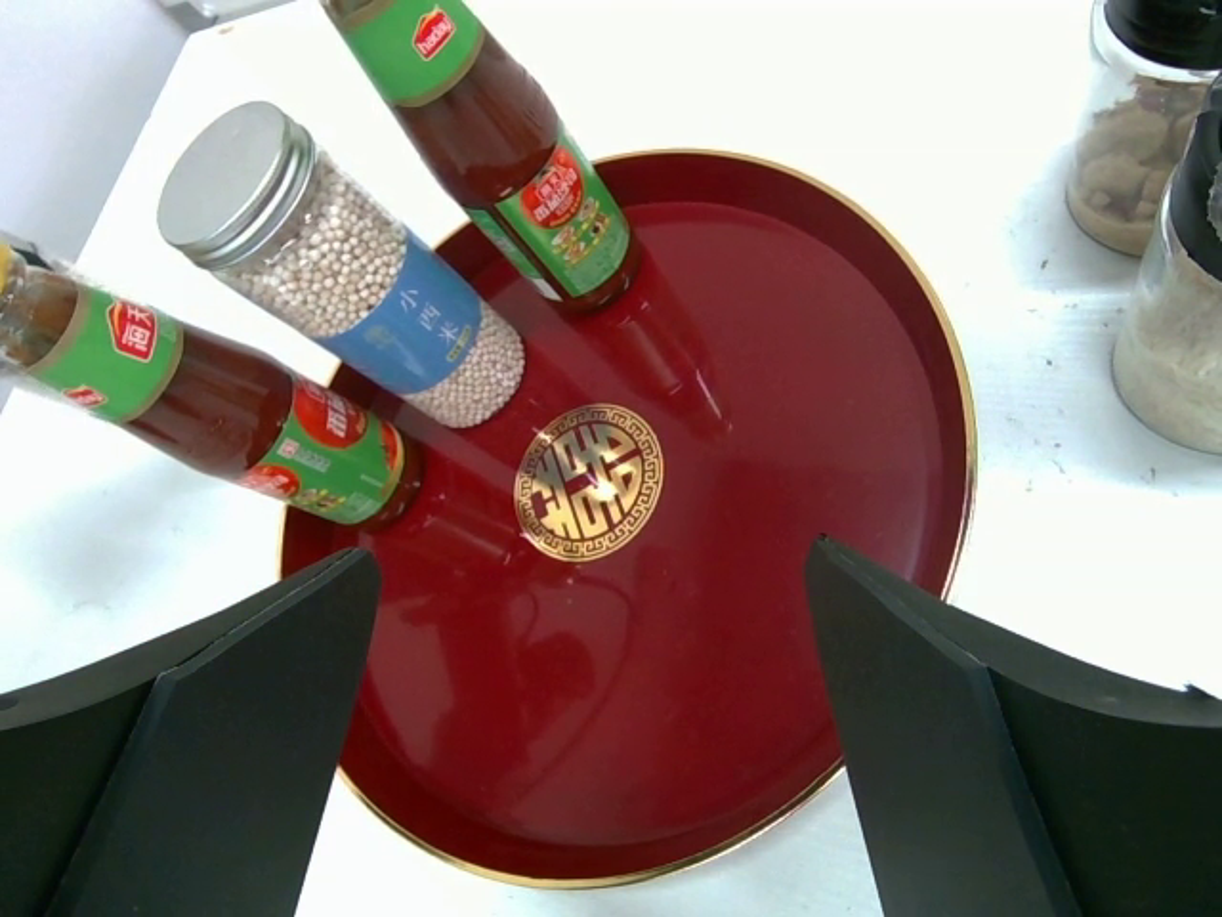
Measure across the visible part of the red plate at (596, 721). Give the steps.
Real span ≈ 29.1 cm
Opposite edges: (425, 847), (816, 184)
Span in the image = √((816 − 425)² + (847 − 184)²) = 770 px
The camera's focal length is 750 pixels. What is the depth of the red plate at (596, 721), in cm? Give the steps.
Depth = focal length × real span / span in the image = 750 × 29.1 / 770 = 28.3 cm
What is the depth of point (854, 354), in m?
0.286
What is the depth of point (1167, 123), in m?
0.207
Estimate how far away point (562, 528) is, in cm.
31.6
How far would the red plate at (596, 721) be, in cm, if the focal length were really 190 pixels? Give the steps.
Depth = focal length × real span / span in the image = 190 × 29.1 / 770 = 7.2 cm
